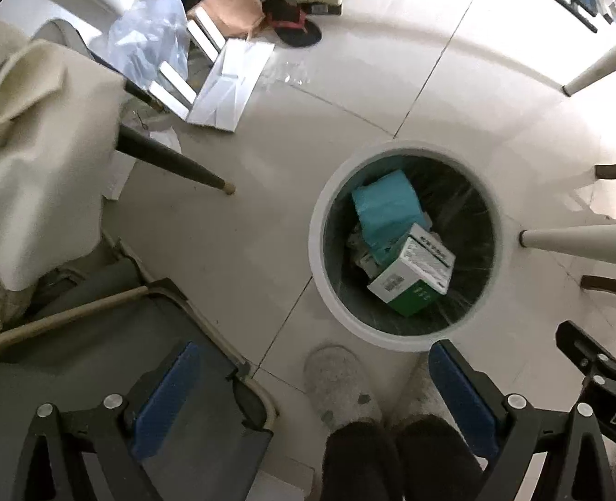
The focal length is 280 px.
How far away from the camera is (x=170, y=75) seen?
1.490ft

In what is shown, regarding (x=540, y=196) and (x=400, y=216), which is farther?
(x=540, y=196)

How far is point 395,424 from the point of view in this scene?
18.53 inches

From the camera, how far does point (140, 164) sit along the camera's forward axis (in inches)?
24.28

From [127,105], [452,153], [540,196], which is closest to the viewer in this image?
[452,153]

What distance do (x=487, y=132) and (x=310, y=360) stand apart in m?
0.65

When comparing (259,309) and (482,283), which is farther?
(259,309)

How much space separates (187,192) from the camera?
600mm

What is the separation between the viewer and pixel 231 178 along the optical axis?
587mm

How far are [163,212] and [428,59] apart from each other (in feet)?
2.45

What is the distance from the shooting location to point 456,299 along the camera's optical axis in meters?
0.33

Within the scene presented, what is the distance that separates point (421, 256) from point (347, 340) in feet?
0.99

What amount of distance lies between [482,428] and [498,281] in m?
0.28

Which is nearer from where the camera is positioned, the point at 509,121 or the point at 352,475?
the point at 352,475

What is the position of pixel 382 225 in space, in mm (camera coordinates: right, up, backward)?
(99, 34, -366)

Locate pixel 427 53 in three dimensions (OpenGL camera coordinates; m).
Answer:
(0.294, 0.494, -0.532)

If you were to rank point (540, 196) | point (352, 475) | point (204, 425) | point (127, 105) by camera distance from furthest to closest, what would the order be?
point (127, 105), point (540, 196), point (204, 425), point (352, 475)

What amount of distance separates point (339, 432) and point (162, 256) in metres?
0.55

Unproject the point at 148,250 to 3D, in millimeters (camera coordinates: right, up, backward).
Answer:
(-390, 3, -614)

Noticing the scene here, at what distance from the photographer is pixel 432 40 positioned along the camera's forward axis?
1.734ft

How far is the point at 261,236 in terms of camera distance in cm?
58.0

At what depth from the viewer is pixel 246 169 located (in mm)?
582

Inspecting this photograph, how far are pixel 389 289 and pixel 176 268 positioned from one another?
0.48 metres
